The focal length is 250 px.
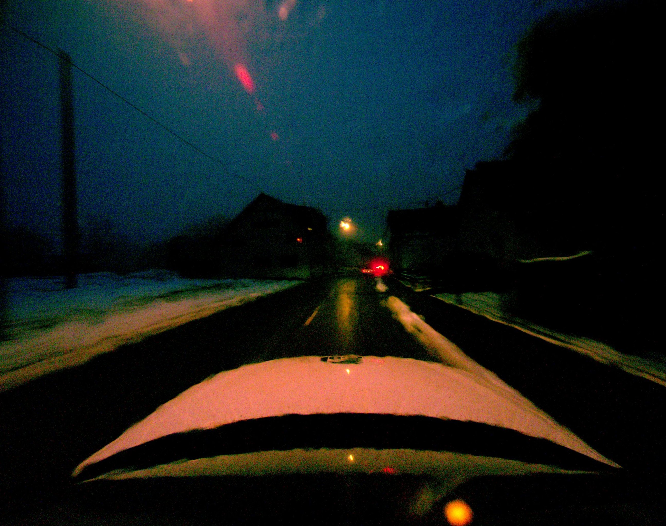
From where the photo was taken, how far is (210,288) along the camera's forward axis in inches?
446

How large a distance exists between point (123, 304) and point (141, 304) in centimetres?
40

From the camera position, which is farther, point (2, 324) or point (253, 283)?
point (253, 283)

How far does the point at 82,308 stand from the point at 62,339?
2451mm

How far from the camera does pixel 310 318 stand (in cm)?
705

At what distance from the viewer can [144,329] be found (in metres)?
5.51

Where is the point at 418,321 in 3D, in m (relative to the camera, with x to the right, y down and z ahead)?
(2.08, 1.51, 6.38)

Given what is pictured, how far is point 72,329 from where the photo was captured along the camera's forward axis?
5029mm

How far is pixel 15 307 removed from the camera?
6482 millimetres

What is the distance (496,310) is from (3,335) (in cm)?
1024

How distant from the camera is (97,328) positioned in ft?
17.3

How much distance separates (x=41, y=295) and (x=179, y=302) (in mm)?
5566

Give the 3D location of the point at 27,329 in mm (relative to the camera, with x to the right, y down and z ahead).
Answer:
(-5963, 1296, 4790)

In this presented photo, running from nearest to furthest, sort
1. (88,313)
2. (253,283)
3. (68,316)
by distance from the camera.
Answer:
(68,316) → (88,313) → (253,283)

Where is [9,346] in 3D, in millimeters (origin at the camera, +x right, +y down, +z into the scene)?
(-5315, 1366, 4038)

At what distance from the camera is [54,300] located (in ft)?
24.6

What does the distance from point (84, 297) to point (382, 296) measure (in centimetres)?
1082

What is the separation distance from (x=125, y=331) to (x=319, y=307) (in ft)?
17.1

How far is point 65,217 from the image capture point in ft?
38.8

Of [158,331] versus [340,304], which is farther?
[340,304]

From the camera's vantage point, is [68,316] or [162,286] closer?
[68,316]

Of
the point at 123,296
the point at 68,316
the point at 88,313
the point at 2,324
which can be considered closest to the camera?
the point at 2,324

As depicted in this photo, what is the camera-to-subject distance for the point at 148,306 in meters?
7.30
